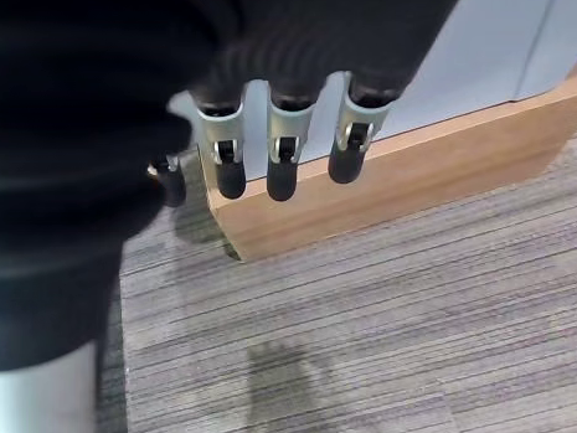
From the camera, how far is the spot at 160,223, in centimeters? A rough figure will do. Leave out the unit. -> 66
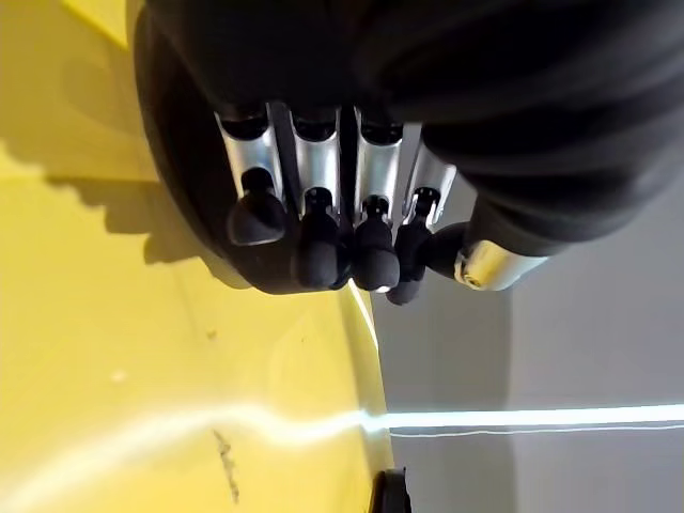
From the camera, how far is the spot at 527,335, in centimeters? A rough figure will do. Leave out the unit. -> 74
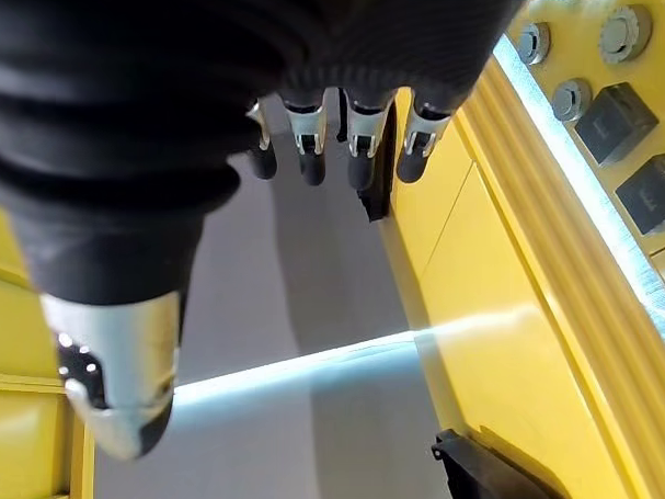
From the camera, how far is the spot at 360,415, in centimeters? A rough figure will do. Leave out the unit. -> 87
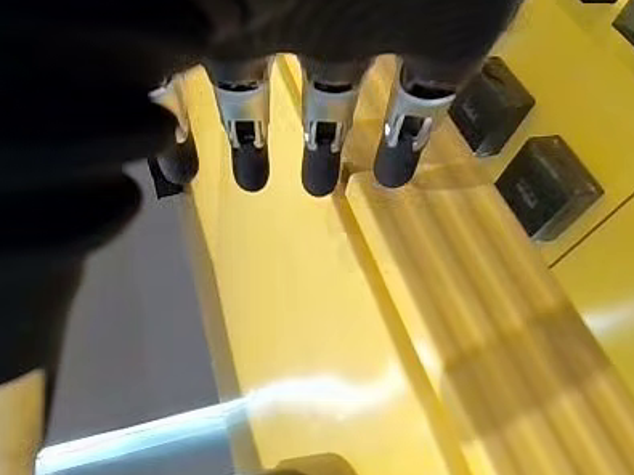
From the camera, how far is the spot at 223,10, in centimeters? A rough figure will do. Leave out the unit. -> 7
